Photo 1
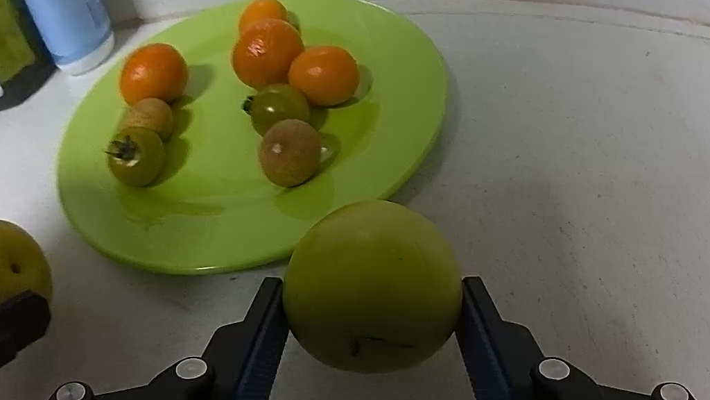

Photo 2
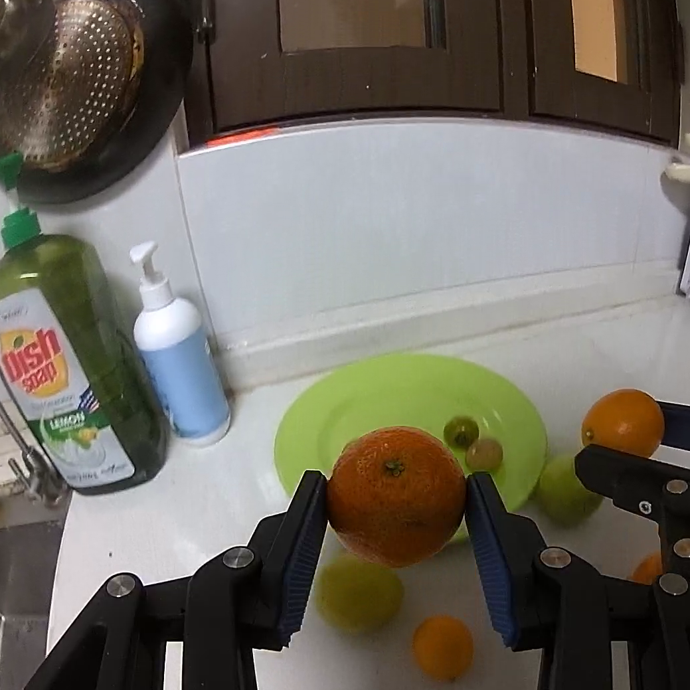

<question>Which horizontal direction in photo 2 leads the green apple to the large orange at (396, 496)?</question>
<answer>left</answer>
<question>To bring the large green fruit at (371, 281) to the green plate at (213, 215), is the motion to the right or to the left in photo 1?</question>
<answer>left</answer>
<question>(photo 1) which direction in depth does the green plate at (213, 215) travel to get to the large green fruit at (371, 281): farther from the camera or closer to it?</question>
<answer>closer</answer>
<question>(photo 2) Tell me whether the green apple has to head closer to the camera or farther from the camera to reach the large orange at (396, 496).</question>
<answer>closer</answer>
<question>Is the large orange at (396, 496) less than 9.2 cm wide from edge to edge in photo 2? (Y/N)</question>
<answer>Y.</answer>
